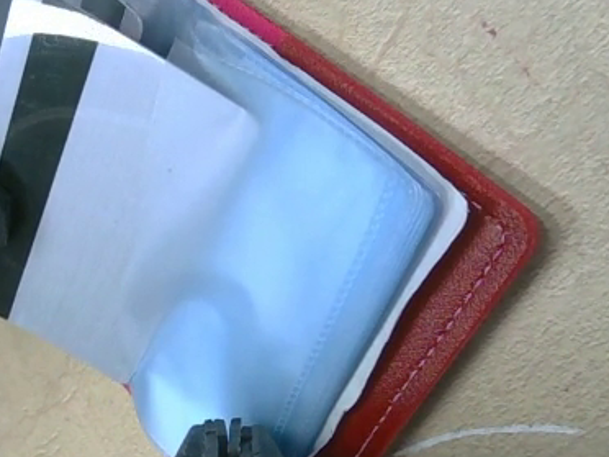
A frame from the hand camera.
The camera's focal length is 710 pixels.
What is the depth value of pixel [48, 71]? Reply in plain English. The range from the camera to pixel [48, 71] is 14.1 cm.
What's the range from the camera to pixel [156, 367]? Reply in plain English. In this image, the depth of pixel [156, 367] is roughly 16.3 cm.
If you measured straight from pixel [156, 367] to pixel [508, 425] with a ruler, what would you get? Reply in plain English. Pixel [156, 367] and pixel [508, 425] sit about 8.2 cm from each other.
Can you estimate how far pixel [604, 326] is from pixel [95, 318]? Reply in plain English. The vector from pixel [95, 318] to pixel [604, 326] has a length of 11.3 cm.
